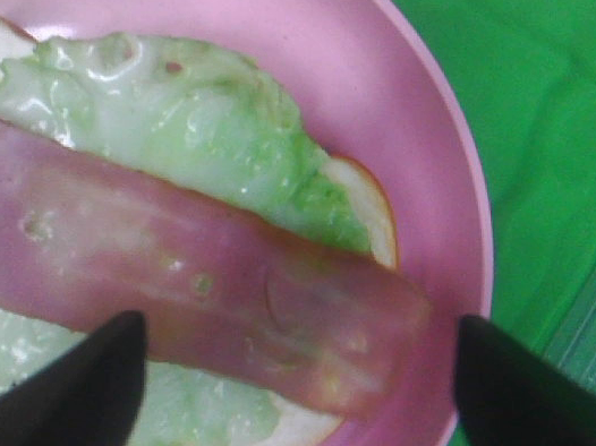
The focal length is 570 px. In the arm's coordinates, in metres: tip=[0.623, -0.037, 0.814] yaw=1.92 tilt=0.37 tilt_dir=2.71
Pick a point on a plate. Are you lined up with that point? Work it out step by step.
Plate: at (369, 89)
Where the gripper would land: (270, 314)
Gap right in the image ≈ 0.033 m
Gap up in the image ≈ 0.060 m
Image right, in the arm's axes = (cos(yaw), sin(yaw)) = (cos(1.92), sin(1.92)) = (-0.342, 0.940)
Image up, in the arm's axes = (-sin(yaw), cos(yaw)) = (-0.940, -0.342)
Move = gap right × image right + gap up × image up = 0.033 × (-0.342, 0.940) + 0.060 × (-0.940, -0.342) = (-0.068, 0.010) m
Target = tip + move = (0.623, -0.037) + (-0.068, 0.010) = (0.555, -0.027) m
Distance to move = √((-0.068)² + 0.010²) = 0.069 m
Lined up (within 0.02 m)? 0.069 ≥ 0.02, so no
